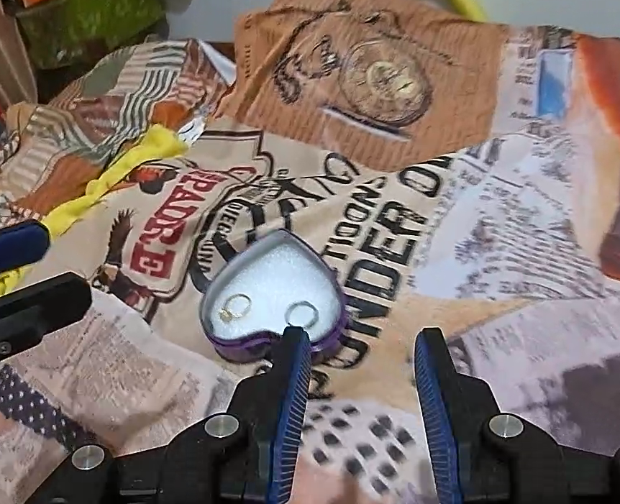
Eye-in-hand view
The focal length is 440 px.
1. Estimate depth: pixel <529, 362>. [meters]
0.238
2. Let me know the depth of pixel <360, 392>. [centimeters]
25.0
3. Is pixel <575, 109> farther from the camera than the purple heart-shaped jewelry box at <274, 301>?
Yes.
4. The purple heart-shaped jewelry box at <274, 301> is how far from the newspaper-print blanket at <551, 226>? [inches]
9.9
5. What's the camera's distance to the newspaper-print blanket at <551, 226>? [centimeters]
35.5
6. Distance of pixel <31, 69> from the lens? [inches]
56.9
